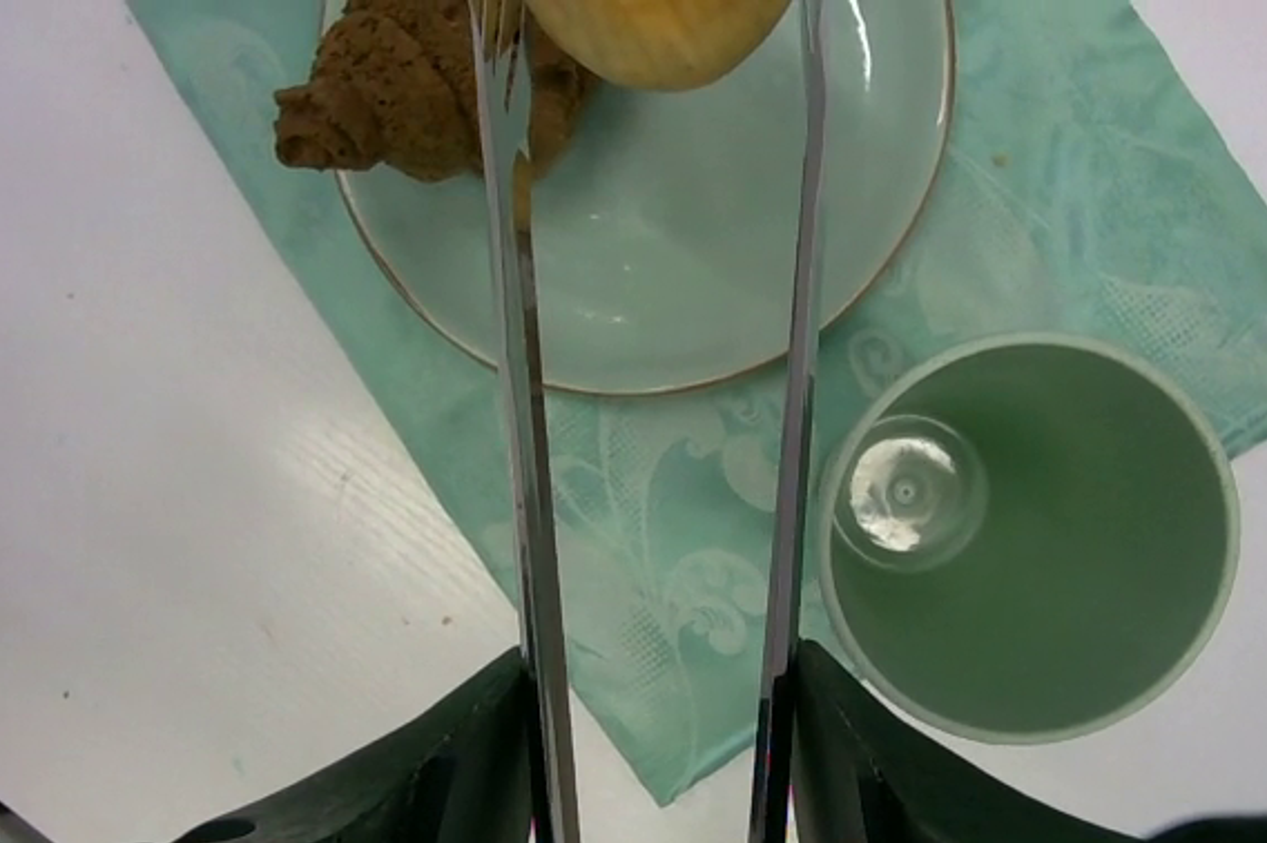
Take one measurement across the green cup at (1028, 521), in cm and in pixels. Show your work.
Real size: about 8.7 cm
Opposite edges: (1028, 335), (1028, 741)
Apparent size = 741 - 335 = 406 px
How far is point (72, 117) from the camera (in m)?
0.297
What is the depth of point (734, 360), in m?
0.286
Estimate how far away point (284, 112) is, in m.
0.220
